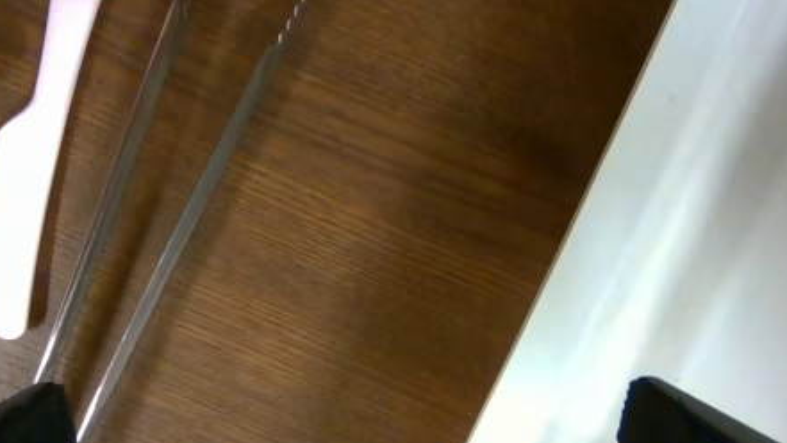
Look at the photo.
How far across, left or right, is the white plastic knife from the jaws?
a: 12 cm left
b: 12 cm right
a
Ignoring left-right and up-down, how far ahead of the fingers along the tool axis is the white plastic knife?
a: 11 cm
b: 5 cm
a
